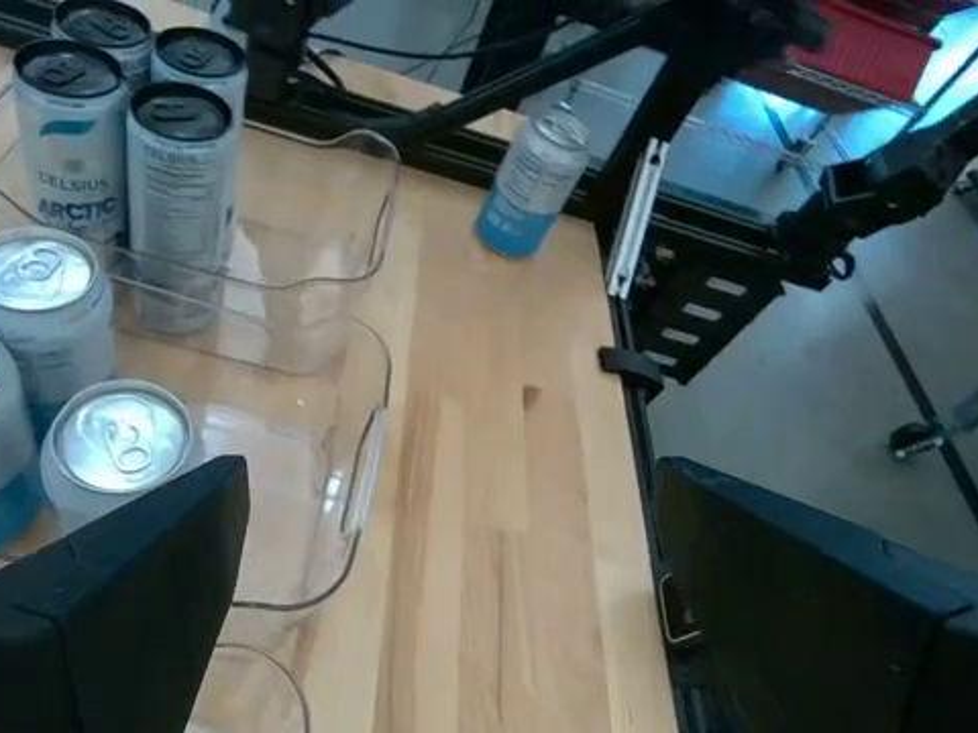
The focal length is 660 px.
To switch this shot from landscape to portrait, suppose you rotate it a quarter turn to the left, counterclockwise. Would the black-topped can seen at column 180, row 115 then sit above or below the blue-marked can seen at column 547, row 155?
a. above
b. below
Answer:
b. below
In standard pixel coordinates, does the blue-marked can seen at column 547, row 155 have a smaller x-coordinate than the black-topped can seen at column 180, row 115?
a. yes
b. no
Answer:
b. no
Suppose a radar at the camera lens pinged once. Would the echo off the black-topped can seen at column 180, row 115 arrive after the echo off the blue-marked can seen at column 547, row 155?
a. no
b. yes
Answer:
a. no
